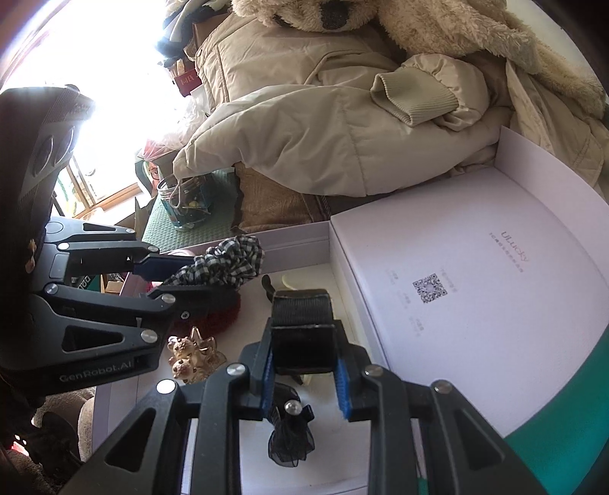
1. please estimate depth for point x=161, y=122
11.9 in
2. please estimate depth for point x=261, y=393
2.8 in
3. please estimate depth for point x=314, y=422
5.8 in
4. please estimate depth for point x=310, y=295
4.1 in
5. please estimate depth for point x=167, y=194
11.5 in
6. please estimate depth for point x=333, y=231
8.4 in
